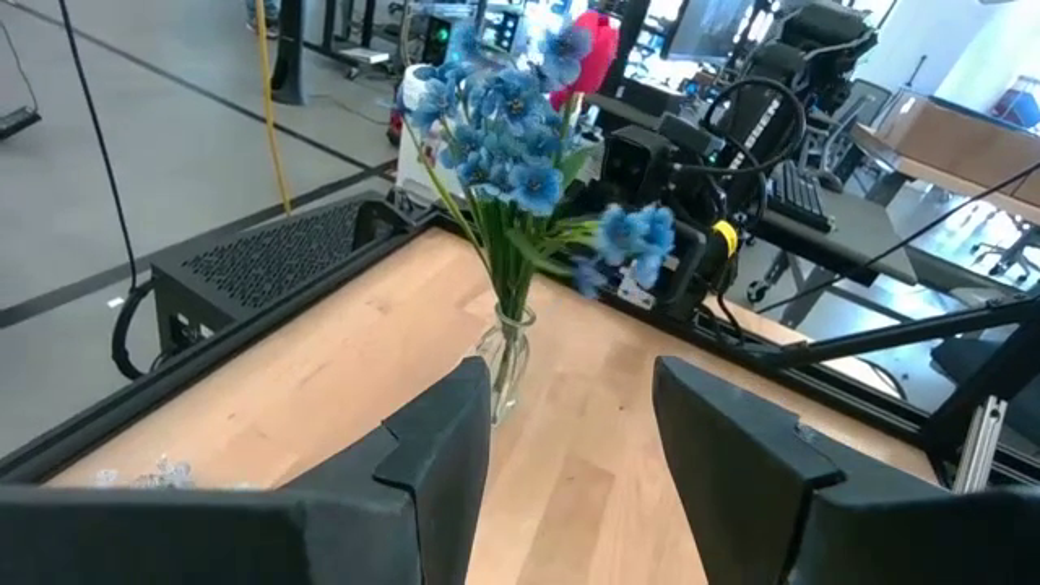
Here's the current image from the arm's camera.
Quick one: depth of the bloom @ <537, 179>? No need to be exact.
approximately 0.34 meters
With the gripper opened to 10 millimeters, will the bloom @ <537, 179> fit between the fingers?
no
